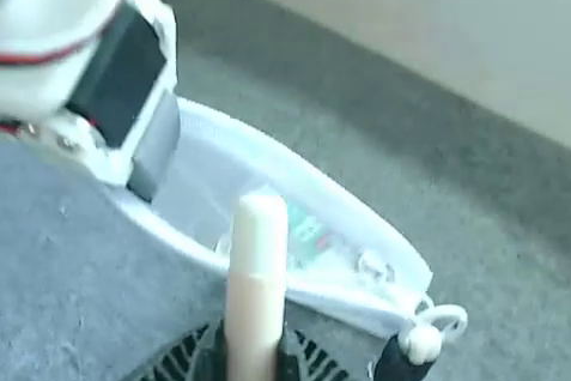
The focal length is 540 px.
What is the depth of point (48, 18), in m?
0.14
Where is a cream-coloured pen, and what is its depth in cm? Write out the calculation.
Position in the image: (250, 292)
Edges: (227, 355), (275, 358)
Size in the image = sqrt((275 - 227)^2 + (358 - 355)^2) = 48 px
Physical size: about 1.1 cm
Depth = focal length * physical size / size in the image = 540 * 1.1 / 48 = 12.4 cm
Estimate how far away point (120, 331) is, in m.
0.35
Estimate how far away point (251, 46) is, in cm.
55.2
